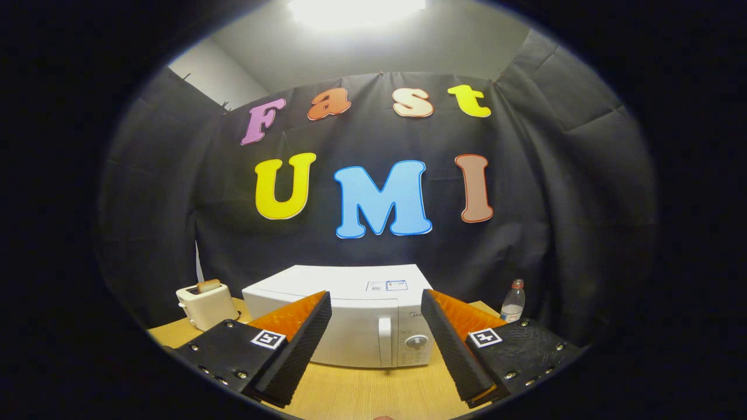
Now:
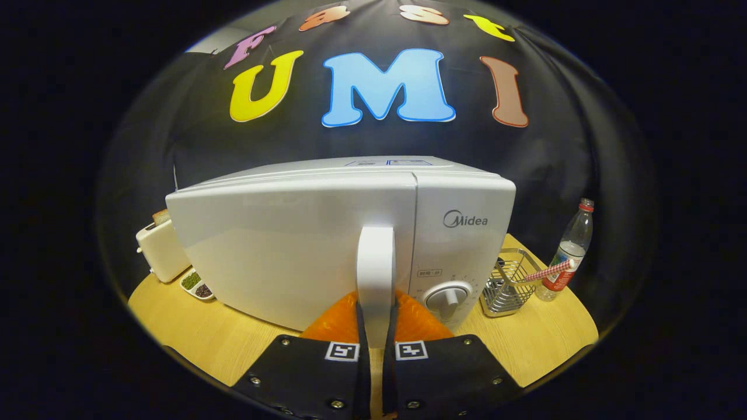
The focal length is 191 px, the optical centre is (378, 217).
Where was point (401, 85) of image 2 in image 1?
[393, 204]
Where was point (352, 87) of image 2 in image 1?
[357, 205]
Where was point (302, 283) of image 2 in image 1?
[352, 342]
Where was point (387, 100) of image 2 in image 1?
[383, 218]
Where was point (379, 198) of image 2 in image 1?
[386, 312]
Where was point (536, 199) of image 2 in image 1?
[501, 273]
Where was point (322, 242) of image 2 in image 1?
[365, 326]
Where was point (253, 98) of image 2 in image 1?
[277, 198]
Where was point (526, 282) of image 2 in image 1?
hidden
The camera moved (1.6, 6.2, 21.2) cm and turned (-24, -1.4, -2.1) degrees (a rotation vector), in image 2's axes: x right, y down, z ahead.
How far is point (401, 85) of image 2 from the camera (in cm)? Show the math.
In image 1: (393, 204)
Lens distortion: too large to triangulate
Estimated depth ≈ 36.7 cm
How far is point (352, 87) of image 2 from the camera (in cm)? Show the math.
In image 1: (357, 205)
Lens distortion: too large to triangulate
Estimated depth ≈ 38.3 cm
